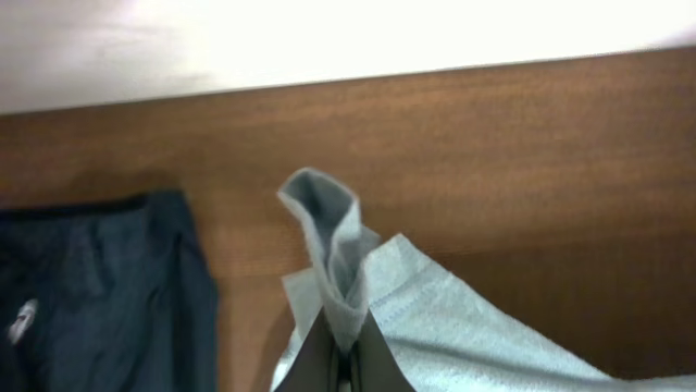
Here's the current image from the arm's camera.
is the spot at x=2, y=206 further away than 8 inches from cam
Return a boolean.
true

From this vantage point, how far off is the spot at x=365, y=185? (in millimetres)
275

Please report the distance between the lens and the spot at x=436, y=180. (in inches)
10.8

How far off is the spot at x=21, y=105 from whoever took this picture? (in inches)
11.1

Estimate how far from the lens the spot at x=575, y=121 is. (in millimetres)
279

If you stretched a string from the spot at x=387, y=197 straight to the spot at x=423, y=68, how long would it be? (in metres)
0.110

